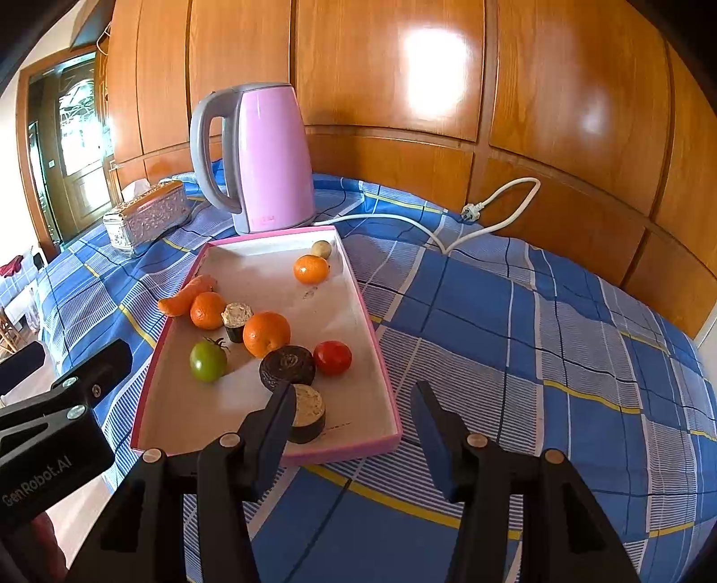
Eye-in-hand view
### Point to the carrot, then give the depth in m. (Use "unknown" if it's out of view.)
x=186, y=295, 0.235 metres

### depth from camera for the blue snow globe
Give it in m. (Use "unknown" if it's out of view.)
unknown

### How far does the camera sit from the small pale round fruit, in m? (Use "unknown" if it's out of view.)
0.334

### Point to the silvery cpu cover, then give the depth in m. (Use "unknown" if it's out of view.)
unknown

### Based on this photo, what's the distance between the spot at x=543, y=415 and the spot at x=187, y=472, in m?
0.260

